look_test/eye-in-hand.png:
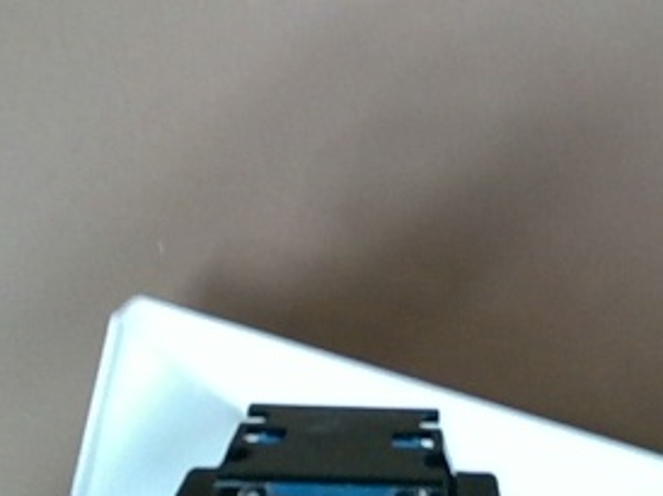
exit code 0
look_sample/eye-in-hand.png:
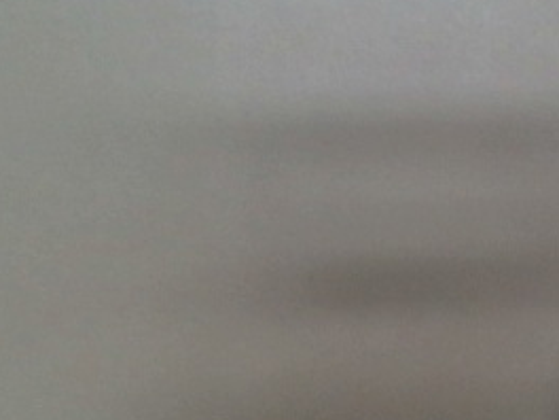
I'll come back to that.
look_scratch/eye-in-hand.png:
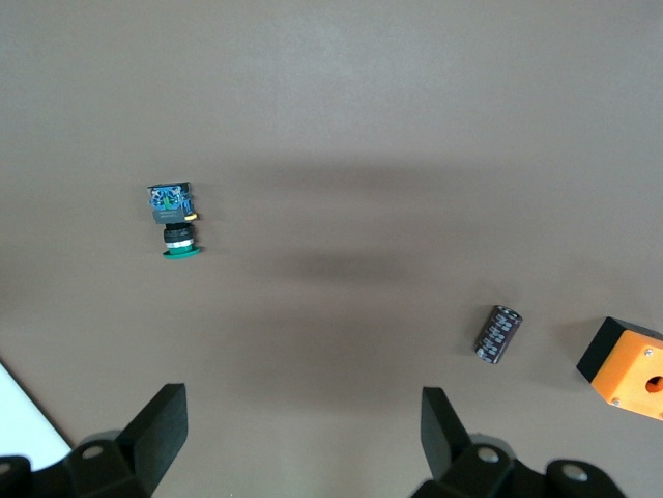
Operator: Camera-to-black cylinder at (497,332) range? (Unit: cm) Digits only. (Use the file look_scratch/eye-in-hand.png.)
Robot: 45.0
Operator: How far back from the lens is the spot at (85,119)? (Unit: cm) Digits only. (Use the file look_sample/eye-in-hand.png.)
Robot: 53.4
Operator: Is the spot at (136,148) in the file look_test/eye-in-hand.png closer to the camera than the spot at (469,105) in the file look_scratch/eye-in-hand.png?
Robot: Yes.
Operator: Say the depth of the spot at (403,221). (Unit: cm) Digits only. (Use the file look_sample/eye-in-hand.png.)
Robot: 51.7
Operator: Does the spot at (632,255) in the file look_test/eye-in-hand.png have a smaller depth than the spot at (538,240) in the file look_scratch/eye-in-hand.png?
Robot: Yes.
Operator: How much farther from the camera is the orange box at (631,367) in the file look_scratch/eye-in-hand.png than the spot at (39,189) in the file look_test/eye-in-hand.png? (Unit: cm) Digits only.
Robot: 7.0
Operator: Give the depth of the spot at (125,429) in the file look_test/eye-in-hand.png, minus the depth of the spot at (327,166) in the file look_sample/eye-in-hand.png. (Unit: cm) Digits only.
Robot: -23.8
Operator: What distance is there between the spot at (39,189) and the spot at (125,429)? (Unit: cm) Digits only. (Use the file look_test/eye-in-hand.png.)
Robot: 10.8
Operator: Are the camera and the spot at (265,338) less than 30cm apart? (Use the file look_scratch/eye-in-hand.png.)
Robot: No.
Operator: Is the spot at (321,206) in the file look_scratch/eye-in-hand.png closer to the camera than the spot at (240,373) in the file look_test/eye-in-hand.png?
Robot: No.
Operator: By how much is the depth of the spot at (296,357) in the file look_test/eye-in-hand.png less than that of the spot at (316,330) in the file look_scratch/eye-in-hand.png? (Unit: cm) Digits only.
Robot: 21.1
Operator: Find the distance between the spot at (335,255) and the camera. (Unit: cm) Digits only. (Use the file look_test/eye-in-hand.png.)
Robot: 33.9
